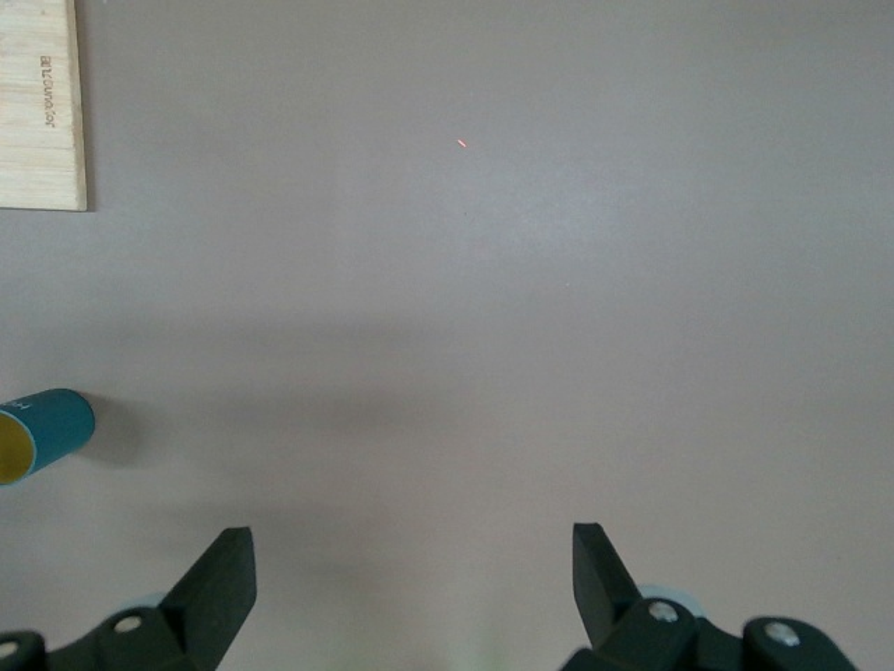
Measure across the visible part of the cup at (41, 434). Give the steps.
Physical size ~ 7.3 cm
Edge pixels: (29, 396), (51, 461)
Apparent size = sqrt((51 - 29)**2 + (461 - 396)**2) = 69 px
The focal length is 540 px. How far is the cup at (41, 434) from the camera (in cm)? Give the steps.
Distance from the camera = focal length * physical size / apparent size = 540 * 7.3 / 69 = 57.1 cm
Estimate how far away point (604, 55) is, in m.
0.575
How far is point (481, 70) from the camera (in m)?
0.577
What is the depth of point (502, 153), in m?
0.590
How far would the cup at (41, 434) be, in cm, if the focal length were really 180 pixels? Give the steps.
Distance from the camera = focal length * physical size / apparent size = 180 * 7.3 / 69 = 19.0 cm
